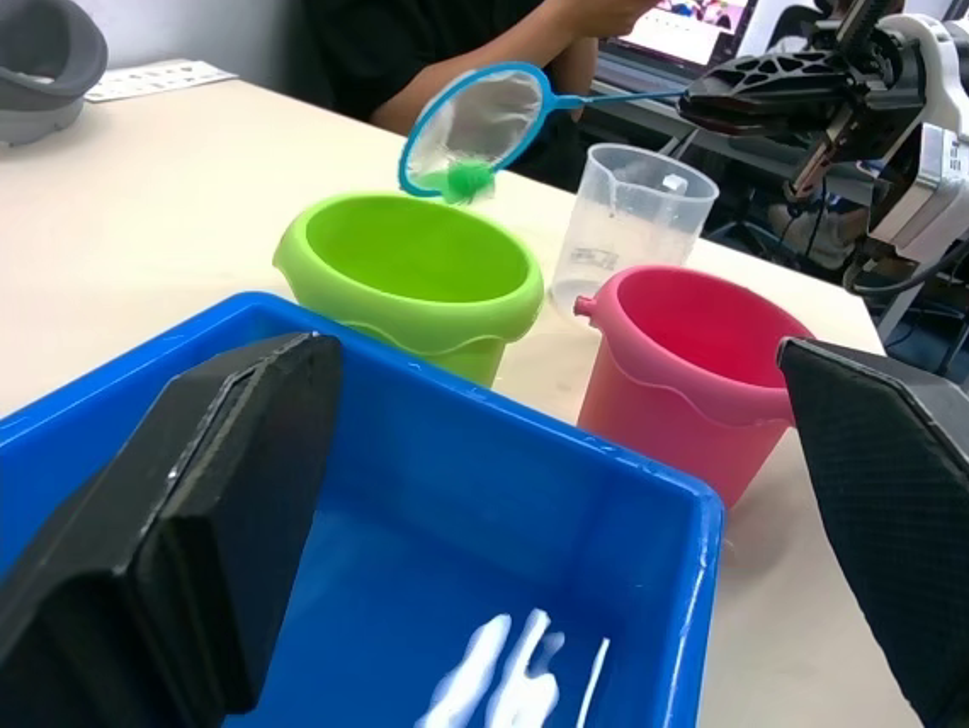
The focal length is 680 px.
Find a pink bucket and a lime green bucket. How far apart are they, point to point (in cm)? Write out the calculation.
Pink bucket: at (685, 392), depth: about 28.4 cm
Lime green bucket: at (425, 276), depth: about 37.3 cm
Gap in the image plane: about 13.6 cm
Depth gap = 37.3 - 28.4 = 8.9 cm
Total distance = sqrt(gap in the image plane^2 + depth gap^2) = sqrt(13.6^2 + 8.9^2) = 16.3 cm
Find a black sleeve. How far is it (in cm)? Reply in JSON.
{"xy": [368, 22], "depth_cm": 84.0}
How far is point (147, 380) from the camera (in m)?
0.226
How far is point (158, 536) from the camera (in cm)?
5.5
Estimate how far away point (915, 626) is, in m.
0.067
